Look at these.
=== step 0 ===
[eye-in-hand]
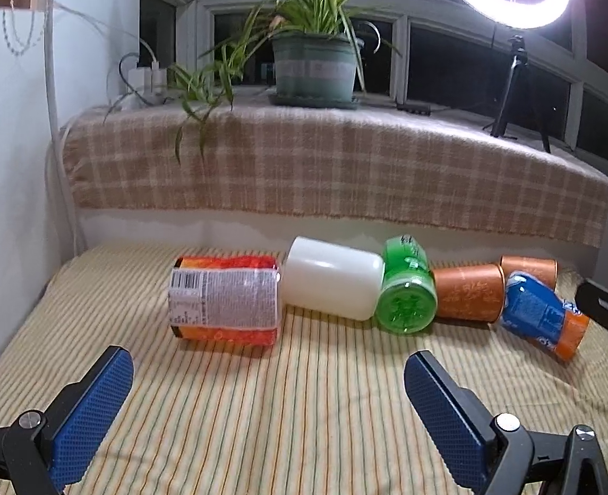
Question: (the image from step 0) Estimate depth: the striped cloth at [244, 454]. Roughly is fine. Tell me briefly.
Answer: It's 20 cm away.

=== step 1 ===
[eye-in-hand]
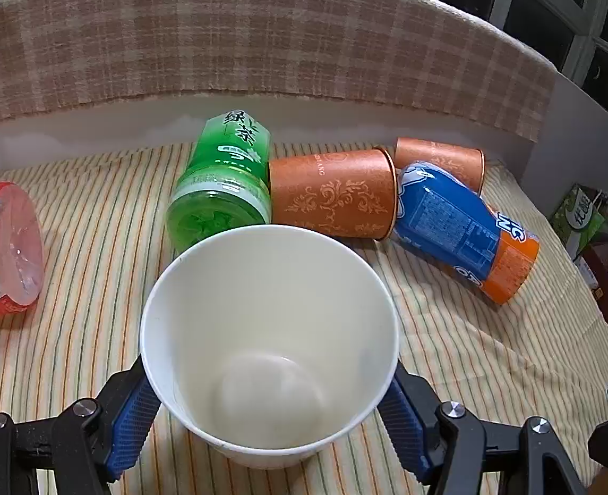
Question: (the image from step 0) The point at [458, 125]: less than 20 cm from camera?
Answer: no

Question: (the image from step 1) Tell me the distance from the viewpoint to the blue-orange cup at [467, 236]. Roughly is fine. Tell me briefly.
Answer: About 22 cm.

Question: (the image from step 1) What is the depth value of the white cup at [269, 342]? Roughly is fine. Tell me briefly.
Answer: 14 cm from the camera.

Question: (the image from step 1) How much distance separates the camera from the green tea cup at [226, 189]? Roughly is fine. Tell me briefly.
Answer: I'd say 17 cm.

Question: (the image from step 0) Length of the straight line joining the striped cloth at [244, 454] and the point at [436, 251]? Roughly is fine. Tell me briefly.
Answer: ~38 cm

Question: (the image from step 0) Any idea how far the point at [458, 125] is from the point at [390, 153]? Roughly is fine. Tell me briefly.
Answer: Best guess: 20 cm.

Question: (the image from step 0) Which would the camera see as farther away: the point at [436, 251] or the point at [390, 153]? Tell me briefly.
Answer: The farther one is the point at [436, 251].

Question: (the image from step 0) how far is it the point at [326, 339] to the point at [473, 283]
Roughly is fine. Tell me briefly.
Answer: approx 17 cm

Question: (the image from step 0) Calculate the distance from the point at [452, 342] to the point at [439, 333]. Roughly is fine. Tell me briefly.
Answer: approx 2 cm

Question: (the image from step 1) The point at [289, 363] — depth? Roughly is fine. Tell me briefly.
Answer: 15 cm from the camera.

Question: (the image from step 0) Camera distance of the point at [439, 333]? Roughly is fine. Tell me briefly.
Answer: Estimated at 33 cm.

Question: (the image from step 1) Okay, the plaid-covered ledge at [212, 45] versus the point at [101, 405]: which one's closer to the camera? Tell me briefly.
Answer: The point at [101, 405] is closer.

